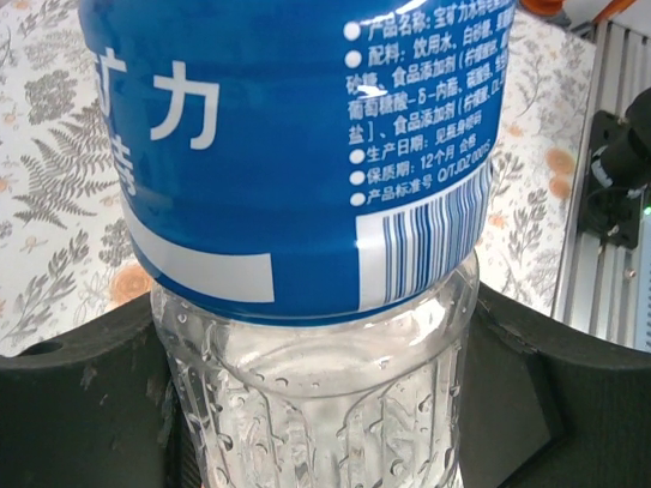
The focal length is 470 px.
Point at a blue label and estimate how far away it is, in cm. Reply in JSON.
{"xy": [303, 136], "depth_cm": 5.5}
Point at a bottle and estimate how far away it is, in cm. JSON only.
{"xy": [301, 66], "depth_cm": 5.2}
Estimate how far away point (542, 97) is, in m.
0.633
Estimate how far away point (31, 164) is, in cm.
45.9
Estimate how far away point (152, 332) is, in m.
0.087
